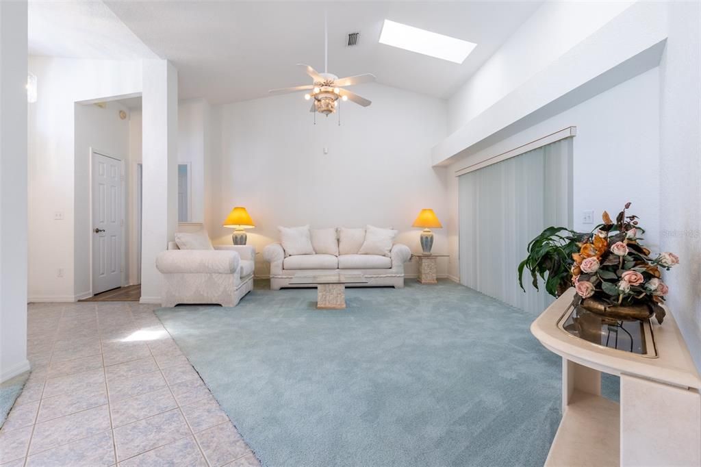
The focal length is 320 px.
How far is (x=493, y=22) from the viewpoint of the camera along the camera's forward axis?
3.41m

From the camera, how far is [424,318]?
3168 millimetres

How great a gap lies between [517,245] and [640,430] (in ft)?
10.1

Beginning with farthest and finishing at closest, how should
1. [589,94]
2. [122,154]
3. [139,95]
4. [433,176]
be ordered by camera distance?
1. [433,176]
2. [122,154]
3. [139,95]
4. [589,94]

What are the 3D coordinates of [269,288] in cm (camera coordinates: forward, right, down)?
(480, -121, 82)

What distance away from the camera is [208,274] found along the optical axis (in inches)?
142

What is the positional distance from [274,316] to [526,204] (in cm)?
287

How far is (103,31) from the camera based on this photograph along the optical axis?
337 cm

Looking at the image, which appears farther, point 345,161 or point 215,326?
point 345,161

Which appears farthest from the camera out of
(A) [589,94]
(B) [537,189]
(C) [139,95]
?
(C) [139,95]

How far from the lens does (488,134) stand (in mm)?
3748

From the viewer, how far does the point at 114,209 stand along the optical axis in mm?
4699

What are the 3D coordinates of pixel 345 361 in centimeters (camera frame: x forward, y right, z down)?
(213, -3, 85)

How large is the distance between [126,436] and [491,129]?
13.2 ft

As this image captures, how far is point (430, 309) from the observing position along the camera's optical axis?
349 cm

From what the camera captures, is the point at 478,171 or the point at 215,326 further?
the point at 478,171

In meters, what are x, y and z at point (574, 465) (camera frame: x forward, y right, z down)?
(0.95, 0.66, 0.69)

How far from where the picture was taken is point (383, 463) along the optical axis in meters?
1.19

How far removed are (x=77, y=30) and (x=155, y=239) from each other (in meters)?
2.29

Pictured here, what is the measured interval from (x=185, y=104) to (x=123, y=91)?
4.34 feet

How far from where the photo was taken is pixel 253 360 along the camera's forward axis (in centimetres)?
215

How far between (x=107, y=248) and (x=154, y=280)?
132 cm

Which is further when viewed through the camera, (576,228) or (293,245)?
(293,245)
